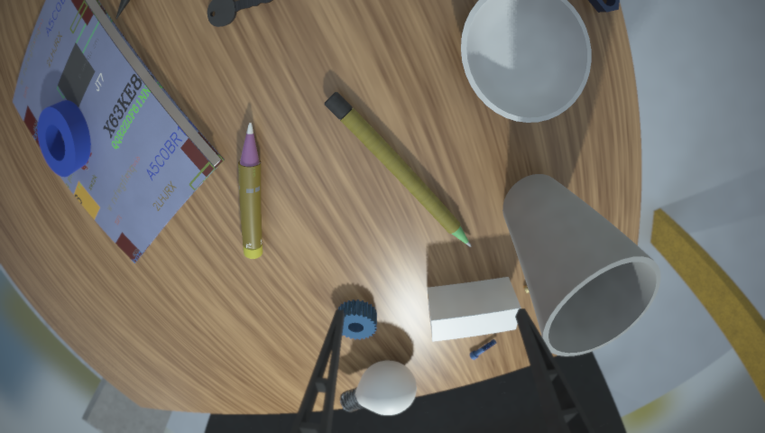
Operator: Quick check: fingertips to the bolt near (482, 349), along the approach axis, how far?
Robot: ~113 millimeters
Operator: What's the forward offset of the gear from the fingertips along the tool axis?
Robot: ~102 millimeters
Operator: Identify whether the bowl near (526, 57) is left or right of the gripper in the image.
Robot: right
